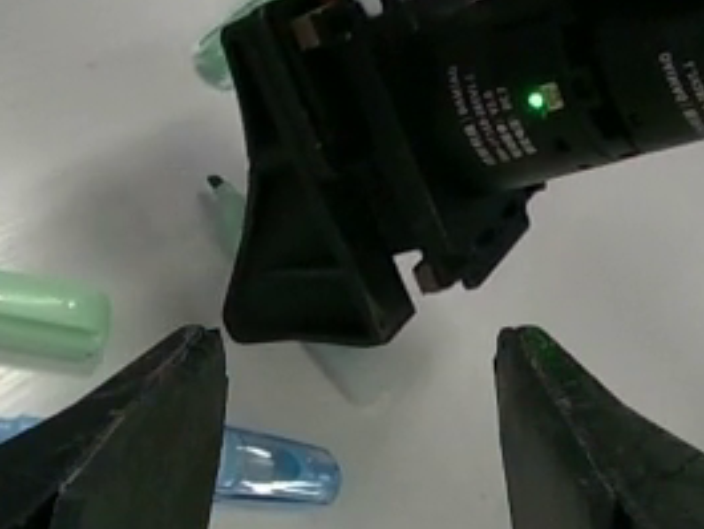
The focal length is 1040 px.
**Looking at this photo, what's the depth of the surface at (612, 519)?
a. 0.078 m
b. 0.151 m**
a

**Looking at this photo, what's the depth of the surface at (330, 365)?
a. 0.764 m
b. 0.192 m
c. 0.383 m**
c

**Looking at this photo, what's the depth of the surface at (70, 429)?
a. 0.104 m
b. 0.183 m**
a

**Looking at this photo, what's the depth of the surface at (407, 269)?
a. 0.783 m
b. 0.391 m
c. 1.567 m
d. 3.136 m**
b

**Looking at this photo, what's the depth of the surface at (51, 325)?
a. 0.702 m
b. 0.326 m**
b

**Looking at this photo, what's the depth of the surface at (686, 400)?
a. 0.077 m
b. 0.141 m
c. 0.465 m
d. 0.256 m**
c

